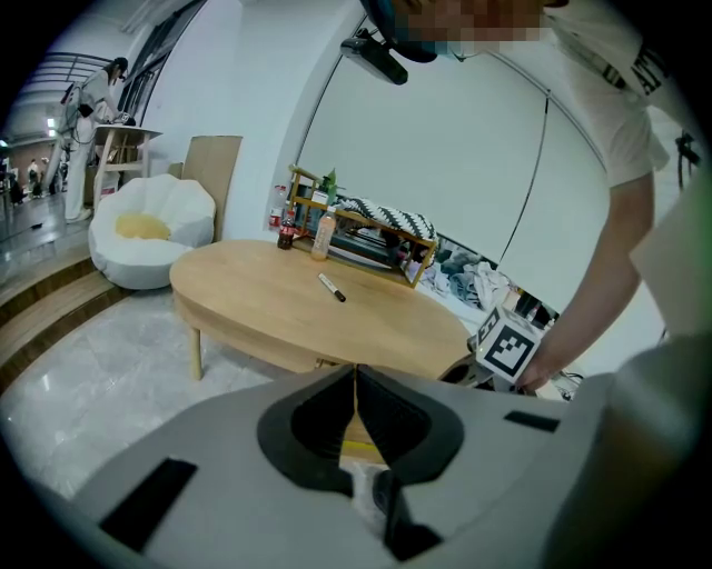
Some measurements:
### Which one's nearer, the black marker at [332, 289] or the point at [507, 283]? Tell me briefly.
The black marker at [332, 289], I think.

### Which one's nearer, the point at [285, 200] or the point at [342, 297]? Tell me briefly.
The point at [342, 297], I think.

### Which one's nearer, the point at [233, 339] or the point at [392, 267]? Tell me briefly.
The point at [233, 339], I think.

